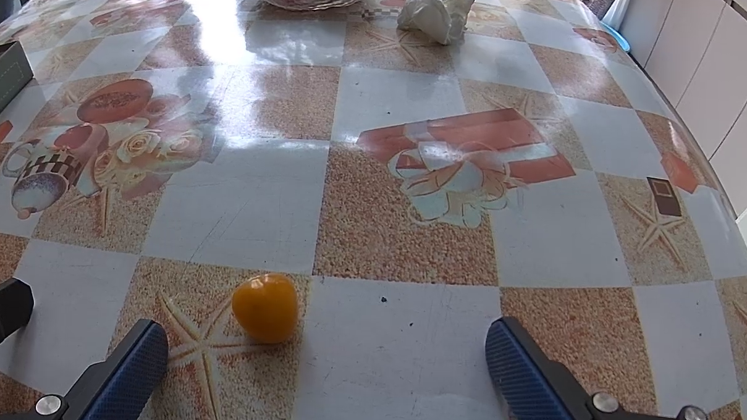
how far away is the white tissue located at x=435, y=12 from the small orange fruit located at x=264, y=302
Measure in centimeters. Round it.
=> 19
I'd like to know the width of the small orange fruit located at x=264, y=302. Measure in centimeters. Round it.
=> 2
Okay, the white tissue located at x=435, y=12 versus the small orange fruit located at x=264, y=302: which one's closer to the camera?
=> small orange fruit
